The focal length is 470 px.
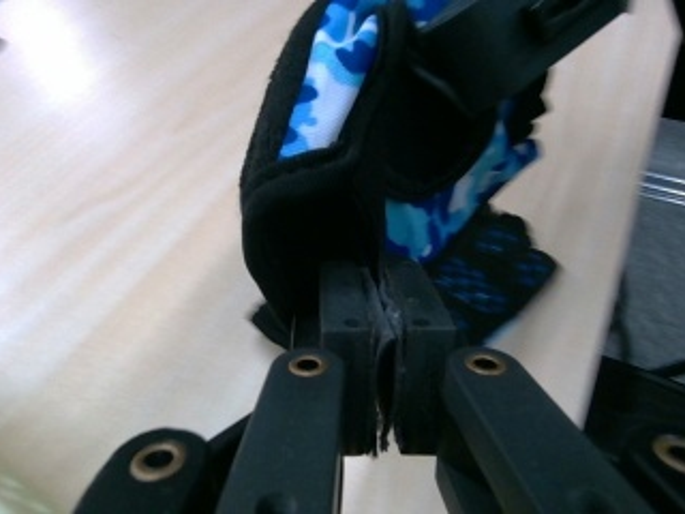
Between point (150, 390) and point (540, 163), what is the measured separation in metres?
0.22

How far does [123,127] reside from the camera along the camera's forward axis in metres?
0.30

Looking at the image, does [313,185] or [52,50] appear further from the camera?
[52,50]

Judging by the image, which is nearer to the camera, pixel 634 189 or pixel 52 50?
pixel 634 189

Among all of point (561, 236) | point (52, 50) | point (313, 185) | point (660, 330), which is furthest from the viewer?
point (660, 330)

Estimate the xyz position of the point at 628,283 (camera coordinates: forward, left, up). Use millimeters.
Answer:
(1122, -682, -64)

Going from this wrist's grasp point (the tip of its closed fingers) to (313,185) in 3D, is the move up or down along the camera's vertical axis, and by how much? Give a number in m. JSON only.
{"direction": "up", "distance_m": 0.022}

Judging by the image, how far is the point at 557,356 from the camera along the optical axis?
180 mm

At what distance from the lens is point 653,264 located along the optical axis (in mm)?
1151

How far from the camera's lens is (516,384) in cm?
6.7

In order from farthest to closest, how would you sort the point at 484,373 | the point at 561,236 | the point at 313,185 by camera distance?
the point at 561,236 → the point at 313,185 → the point at 484,373

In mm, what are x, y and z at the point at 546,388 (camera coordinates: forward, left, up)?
(173, -75, -49)

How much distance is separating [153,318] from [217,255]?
0.04 meters

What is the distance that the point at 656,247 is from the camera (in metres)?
1.19

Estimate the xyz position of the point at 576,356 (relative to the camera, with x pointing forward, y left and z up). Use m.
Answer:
(0.180, -0.090, -0.038)

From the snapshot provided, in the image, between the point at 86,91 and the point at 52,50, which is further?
the point at 52,50

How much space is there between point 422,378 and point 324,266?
36 millimetres

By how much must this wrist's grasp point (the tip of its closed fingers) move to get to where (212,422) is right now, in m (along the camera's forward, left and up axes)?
(0.059, 0.055, -0.055)

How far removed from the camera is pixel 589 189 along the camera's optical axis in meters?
0.23

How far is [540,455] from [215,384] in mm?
150

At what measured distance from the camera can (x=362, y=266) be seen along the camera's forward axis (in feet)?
0.35

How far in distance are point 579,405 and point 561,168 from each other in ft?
0.42

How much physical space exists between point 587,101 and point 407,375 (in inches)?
10.35

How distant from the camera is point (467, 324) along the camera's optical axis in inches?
7.10

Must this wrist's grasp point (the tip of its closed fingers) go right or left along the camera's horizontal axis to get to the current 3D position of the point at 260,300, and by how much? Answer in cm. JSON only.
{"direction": "left", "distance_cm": 4.3}

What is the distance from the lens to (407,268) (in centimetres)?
10.2

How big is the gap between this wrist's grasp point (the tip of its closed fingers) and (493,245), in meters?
0.11
